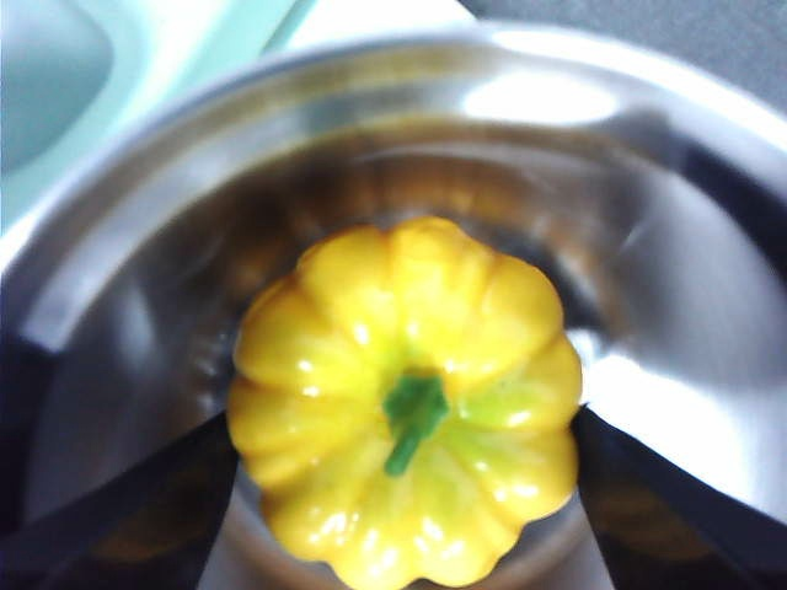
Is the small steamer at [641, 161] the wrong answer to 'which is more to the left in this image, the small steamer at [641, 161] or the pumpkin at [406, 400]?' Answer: yes
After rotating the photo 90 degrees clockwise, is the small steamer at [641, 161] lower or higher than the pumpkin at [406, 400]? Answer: lower
